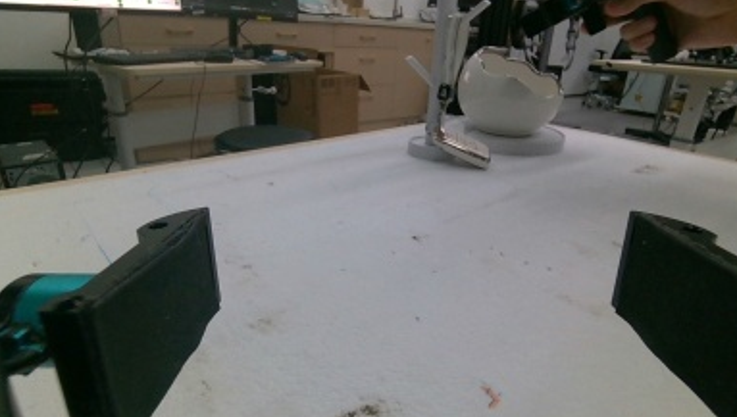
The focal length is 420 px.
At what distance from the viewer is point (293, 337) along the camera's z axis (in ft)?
0.65

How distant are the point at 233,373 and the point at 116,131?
6.361ft

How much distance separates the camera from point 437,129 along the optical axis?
482 mm

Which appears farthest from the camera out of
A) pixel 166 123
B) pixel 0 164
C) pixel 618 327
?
pixel 166 123

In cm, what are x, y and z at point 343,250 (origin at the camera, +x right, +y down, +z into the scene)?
(-1.6, 2.8, 27.5)

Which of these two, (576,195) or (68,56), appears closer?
(576,195)

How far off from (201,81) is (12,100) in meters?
0.88

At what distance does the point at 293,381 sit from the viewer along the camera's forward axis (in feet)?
0.57

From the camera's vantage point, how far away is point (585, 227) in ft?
1.07

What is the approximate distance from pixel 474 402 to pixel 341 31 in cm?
280.9

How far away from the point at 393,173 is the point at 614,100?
457.9 centimetres

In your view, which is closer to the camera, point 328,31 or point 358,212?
point 358,212

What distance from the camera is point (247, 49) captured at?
5.521ft

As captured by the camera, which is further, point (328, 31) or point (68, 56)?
point (328, 31)

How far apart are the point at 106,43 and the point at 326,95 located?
1.21 m

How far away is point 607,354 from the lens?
195 mm

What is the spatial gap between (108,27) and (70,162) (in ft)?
2.45

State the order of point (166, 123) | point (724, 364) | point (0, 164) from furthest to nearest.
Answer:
point (166, 123)
point (0, 164)
point (724, 364)

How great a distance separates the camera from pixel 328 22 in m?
2.60

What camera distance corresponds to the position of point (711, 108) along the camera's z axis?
2272 millimetres

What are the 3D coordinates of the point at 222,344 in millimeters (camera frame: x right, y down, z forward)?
(-67, 62, 191)

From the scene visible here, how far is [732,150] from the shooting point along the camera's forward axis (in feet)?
7.48

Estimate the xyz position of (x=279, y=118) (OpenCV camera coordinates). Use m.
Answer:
(-0.523, -0.535, 2.469)
